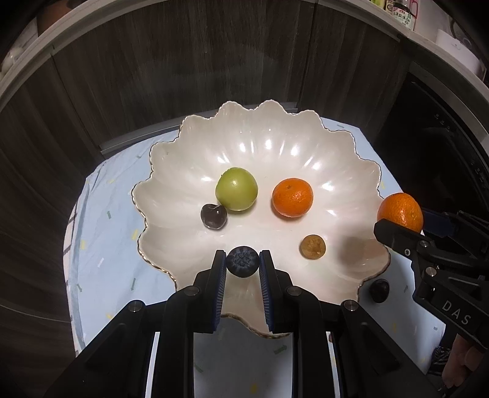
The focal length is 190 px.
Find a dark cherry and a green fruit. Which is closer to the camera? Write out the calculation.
Dark cherry: pixel (241, 260), depth ≈ 11.7 cm
Green fruit: pixel (237, 188), depth ≈ 19.6 cm
Compare the depths: 11.7 < 19.6
Closer: dark cherry
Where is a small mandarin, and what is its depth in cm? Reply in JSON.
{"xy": [399, 208], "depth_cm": 10.5}
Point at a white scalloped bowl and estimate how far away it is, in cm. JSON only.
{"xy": [275, 144], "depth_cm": 26.5}
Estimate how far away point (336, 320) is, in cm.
6.0
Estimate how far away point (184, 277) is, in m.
0.151
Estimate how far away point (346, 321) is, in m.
0.053
